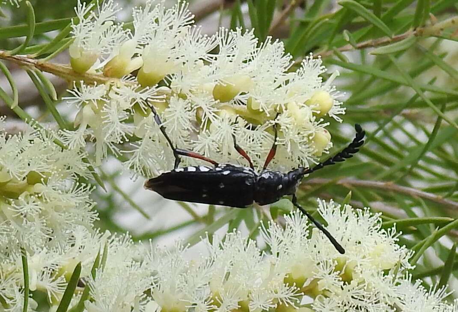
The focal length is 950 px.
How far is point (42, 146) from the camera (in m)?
0.095
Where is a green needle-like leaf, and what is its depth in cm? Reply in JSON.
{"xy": [416, 221], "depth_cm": 10.2}
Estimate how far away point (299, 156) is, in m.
0.095
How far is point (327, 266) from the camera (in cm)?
9.6
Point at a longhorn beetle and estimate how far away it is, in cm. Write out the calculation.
Pixel: (238, 179)
Endpoints: (146, 181), (350, 157)
Apparent size = sqrt((350 - 146)**2 + (181 - 157)**2) = 205 px
Real size ~ 2.2 cm
Depth = focal length * real size / apparent size = 950 * 2.2 / 205 = 10.2 cm
